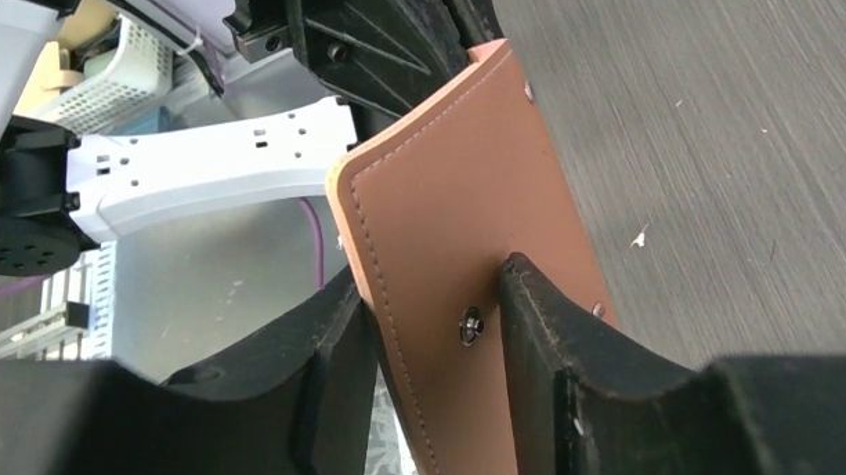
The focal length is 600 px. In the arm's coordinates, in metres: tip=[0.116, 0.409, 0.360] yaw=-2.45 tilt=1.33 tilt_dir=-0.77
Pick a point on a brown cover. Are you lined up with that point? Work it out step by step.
Brown cover: pixel (447, 191)
Going straight down, the gripper lands at: (438, 263)
Error right in the picture ≈ 0.012 m
Error up in the picture ≈ 0.008 m
Picture right, in the arm's axes = (cos(yaw), sin(yaw)) = (cos(-2.45), sin(-2.45)) = (-0.770, -0.638)
Picture up, in the arm's axes = (-sin(yaw), cos(yaw)) = (0.638, -0.770)
Move = error right × picture right + error up × picture up = 0.012 × (-0.770, -0.638) + 0.008 × (0.638, -0.770) = (-0.004, -0.014) m
New position = tip + move = (0.116, 0.409) + (-0.004, -0.014) = (0.112, 0.395) m
Length of the move = √((-0.004)² + (-0.014)²) = 0.015 m
Lined up (within 0.02 m)? 0.015 < 0.02, so yes
